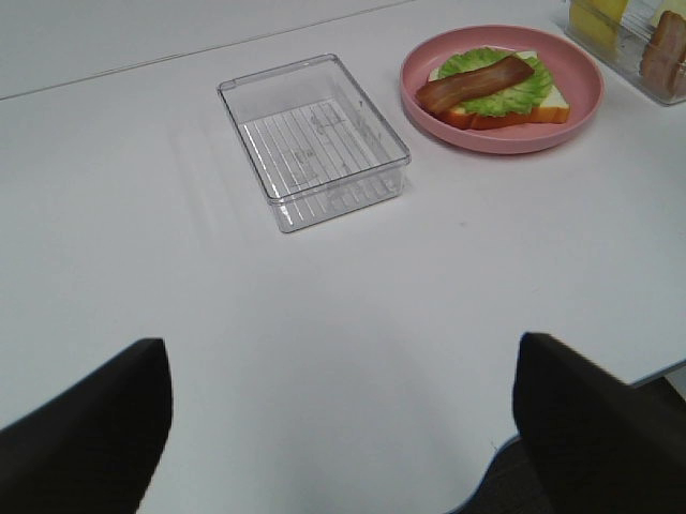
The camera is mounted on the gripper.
What distance separates the spot at <477, 60> from the camera? In mm, please.
About 584 mm
Measure the straight-line distance from the spot at <268, 284> to the spot at <591, 24>. In mm, please.
About 488 mm
Which has the larger distance to the camera, the spot at <591, 24> or the spot at <268, 284>?
The spot at <591, 24>
what is distance of the spot at <474, 109> to the camera
In mm, please.
About 535 mm
Which has more distance from the camera: the spot at <431, 358> or the spot at <248, 206>?
The spot at <248, 206>
What distance is the spot at <449, 297> from the camera at? In mm, please.
About 422 mm
